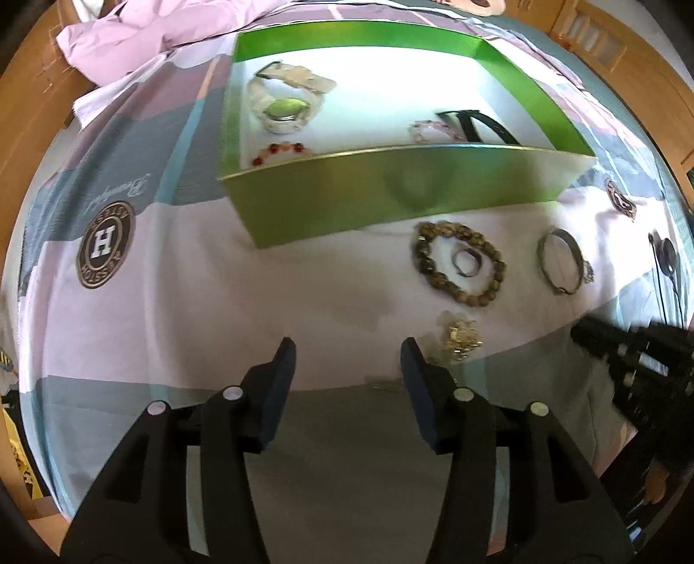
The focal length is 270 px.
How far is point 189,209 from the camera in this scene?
171 millimetres

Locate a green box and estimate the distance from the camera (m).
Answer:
(390, 191), 0.138 m

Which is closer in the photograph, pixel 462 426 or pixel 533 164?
pixel 462 426

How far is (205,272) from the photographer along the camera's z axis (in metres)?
0.157

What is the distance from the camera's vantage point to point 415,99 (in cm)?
22.7

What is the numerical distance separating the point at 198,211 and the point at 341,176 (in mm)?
119

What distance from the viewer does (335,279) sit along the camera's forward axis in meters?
0.161

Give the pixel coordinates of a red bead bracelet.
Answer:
(281, 147)

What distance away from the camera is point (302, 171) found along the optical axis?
0.107 m

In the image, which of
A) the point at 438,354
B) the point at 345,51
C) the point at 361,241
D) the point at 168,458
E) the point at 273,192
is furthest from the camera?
the point at 345,51

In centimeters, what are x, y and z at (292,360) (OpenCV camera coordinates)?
(-2.3, 3.6, 10.7)

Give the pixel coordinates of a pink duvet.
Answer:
[144, 38]

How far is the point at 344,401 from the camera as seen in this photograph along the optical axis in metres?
0.138

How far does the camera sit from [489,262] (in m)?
0.172

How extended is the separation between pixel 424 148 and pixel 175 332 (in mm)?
176

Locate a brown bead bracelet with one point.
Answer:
[459, 265]

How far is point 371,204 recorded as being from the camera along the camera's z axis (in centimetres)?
14.8

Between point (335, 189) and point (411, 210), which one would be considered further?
point (411, 210)

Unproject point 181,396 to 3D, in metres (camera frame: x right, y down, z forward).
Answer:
(-0.103, 0.075, 0.130)

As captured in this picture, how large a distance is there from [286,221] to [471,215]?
0.134m

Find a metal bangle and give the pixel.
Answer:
(562, 262)

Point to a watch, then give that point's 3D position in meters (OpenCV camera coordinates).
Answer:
(287, 111), at (-0.049, -0.135, 0.186)

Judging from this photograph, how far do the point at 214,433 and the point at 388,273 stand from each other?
5.20 inches
